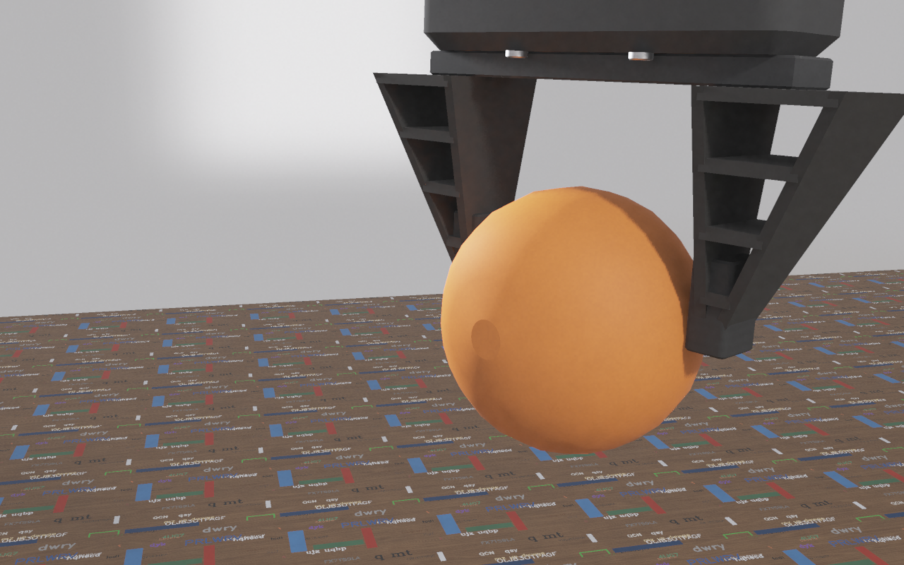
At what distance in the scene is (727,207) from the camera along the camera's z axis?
0.187 m

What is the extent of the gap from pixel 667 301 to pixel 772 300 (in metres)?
4.565

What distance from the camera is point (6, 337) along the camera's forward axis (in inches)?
150.25

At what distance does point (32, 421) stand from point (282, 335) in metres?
1.157

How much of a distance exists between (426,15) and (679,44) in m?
0.071

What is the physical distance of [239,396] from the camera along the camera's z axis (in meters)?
3.113

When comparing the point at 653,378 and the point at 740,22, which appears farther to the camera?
the point at 653,378

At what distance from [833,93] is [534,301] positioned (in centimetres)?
6.8

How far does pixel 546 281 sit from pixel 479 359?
24 millimetres

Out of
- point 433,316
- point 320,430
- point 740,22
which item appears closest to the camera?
point 740,22

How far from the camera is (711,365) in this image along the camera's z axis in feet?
11.387

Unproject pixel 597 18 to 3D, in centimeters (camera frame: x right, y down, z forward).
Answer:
(3.0, -5.4, 19.1)

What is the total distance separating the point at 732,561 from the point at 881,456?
2.747ft

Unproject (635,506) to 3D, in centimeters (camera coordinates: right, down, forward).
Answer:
(45.4, 55.4, 232.2)

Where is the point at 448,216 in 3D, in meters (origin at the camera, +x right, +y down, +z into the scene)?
(-0.001, -0.017, 0.242)

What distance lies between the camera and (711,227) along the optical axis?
0.598 ft

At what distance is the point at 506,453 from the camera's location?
2644 millimetres

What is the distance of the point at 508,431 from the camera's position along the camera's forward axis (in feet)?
0.682

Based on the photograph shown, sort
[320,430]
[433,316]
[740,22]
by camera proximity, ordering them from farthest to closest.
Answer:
[433,316]
[320,430]
[740,22]

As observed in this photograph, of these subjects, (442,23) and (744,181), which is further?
(442,23)

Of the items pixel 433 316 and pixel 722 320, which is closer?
pixel 722 320

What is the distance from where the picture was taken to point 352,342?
147.72 inches

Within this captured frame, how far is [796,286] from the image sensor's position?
4.814 meters
